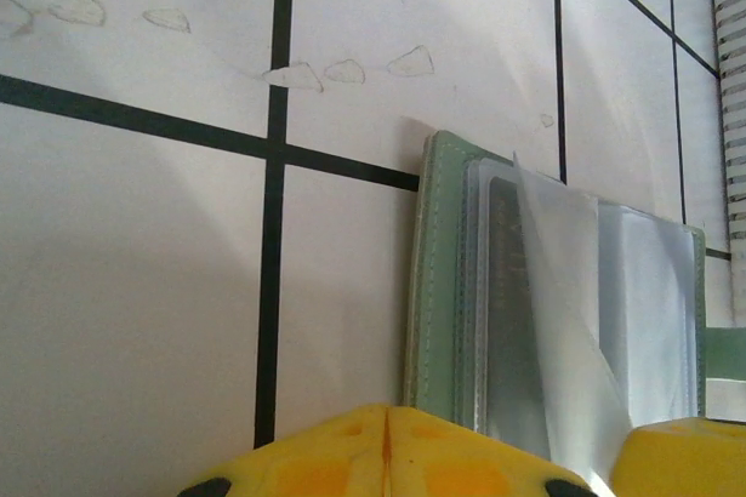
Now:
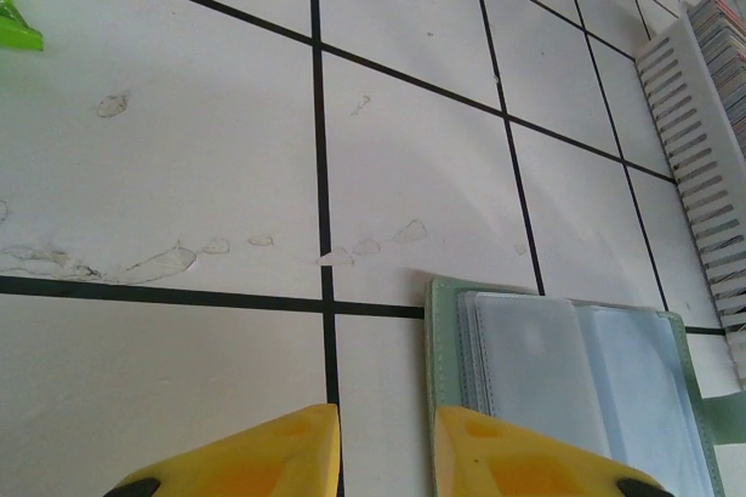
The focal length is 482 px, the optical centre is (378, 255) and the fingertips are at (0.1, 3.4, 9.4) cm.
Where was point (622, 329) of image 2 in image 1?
[647, 240]
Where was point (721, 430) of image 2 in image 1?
[719, 364]
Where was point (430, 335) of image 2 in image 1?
[423, 214]
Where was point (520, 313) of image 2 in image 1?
[539, 201]
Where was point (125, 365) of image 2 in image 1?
out of view
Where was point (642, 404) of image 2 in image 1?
[651, 330]
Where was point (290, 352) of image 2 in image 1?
[205, 213]
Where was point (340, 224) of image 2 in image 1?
[307, 27]
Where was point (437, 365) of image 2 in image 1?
[428, 258]
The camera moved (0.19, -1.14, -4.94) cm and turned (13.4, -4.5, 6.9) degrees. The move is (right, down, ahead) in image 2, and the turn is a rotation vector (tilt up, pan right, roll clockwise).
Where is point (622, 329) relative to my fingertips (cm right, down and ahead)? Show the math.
In image 1: (647, 240)
Lens distortion: small
Corrected for the turn = (647, 240) rotated by (-13.4, 4.5, -6.9) degrees = (706, 319)
Shift in x = 706 - 622 = 84 px
Pixels from centre = 706 - 378 = 328 px
Depth = (focal length · move right - pixels from centre · move ahead) / shift = (482 · 0.19 - 328 · (-4.94)) / 84 = (91.58 - (-1620.32)) / 84 = 1711.9 / 84 = 20.4 cm
Right of the camera = (x - centre x) · depth / focal length = (622 - 378) · 20.4 / 482 = 10.3 cm
Down from the camera = (y - centre y) · depth / focal length = (329 - 255) · 20.4 / 482 = 3.1 cm
From the fingertips = (right, down, depth) - fingertips = (10.3, 3.1, 20.4) - (0.1, 3.4, 9.4) = (10.2, -0.3, 11.0) cm
Between the fingers? no
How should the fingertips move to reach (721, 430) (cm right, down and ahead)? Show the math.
In image 1: (719, 364)
Lens distortion: small
Corrected for the turn = (719, 364) rotated by (-13.4, 4.5, -6.9) degrees = (830, 451)
Shift in x = 830 - 721 = 109 px
Pixels from centre = 830 - 378 = 452 px
Depth = (focal length · move right - pixels from centre · move ahead) / shift = (482 · 0.19 - 452 · (-4.94)) / 109 = (91.58 - (-2232.88)) / 109 = 2324.46 / 109 = 21.3 cm
Right of the camera ≈ 15.4 cm
Down from the camera ≈ 7.9 cm
From the fingertips = (right, down, depth) - fingertips = (15.4, 7.9, 21.3) - (0.1, 3.4, 9.4) = (15.3, 4.5, 11.9) cm
Between the fingers? no
